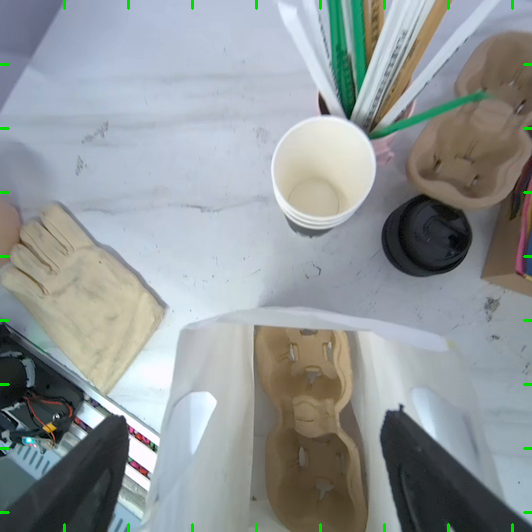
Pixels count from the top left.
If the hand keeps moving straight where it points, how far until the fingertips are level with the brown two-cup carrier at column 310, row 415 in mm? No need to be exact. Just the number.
164
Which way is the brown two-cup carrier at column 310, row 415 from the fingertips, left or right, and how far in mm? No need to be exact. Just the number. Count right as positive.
64
